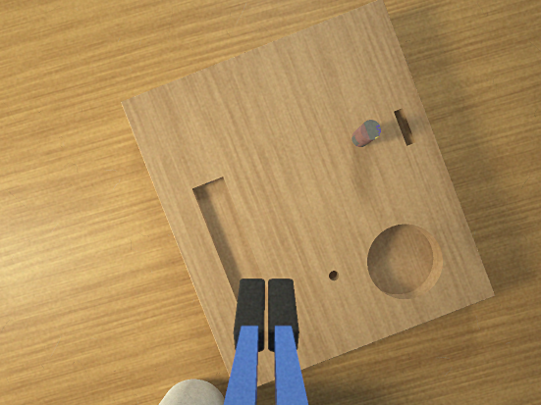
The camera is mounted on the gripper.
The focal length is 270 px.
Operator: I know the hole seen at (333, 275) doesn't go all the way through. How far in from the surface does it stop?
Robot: 0.5 centimeters
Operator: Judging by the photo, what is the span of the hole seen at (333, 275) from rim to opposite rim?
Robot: 0.6 centimeters
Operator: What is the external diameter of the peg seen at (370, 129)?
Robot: 1.0 centimeters
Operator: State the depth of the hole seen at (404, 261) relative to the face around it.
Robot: 0.9 centimeters
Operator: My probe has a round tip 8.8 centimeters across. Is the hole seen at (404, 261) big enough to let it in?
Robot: No
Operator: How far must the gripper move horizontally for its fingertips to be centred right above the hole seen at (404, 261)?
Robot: 7.7 centimeters
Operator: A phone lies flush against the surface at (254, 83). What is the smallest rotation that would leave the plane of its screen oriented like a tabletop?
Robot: 0 degrees
